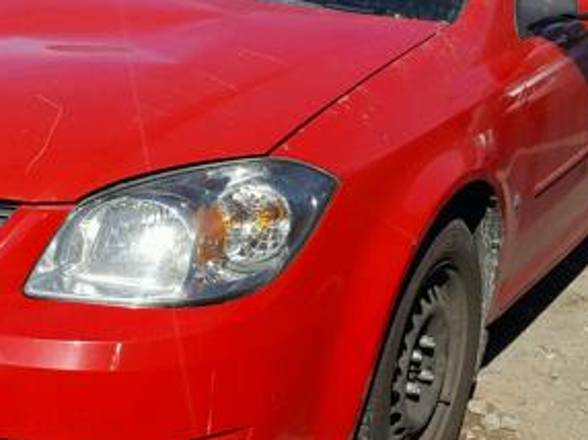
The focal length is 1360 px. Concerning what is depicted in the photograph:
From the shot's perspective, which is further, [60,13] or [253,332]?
[60,13]

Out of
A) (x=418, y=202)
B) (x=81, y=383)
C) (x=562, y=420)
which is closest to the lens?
(x=81, y=383)

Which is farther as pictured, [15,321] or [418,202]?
[418,202]

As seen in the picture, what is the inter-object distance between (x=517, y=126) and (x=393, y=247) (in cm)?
78

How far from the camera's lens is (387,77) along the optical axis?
10.1 ft

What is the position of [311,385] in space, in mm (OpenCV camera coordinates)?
(33, 329, 2752)

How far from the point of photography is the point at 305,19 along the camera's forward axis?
3.37 m

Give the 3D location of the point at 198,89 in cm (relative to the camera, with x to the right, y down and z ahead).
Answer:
(-20, -28, 287)

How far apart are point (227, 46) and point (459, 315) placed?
3.01 feet

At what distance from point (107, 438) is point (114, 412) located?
0.06 m

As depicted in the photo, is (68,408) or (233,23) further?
(233,23)

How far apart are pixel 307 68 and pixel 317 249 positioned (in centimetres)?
52

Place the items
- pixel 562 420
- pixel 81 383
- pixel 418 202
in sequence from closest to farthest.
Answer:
pixel 81 383 < pixel 418 202 < pixel 562 420

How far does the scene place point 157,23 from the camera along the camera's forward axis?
129 inches

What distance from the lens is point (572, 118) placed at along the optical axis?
3.98 metres

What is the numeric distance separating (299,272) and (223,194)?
211 mm

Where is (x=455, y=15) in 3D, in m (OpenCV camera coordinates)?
(0.41, -0.52, 3.47)

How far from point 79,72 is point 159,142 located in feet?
1.19

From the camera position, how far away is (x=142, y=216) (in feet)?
8.52

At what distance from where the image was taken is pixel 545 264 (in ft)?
13.7

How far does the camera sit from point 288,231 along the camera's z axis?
8.75 ft

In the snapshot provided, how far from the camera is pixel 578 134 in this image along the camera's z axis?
409 centimetres

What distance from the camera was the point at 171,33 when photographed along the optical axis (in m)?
3.20
